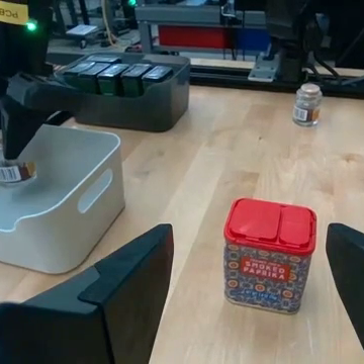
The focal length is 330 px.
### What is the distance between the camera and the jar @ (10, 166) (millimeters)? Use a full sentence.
The jar @ (10, 166) has a depth from the camera of 353 mm.

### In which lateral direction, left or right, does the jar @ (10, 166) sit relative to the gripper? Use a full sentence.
From the hand's current position, the jar @ (10, 166) is to the left.

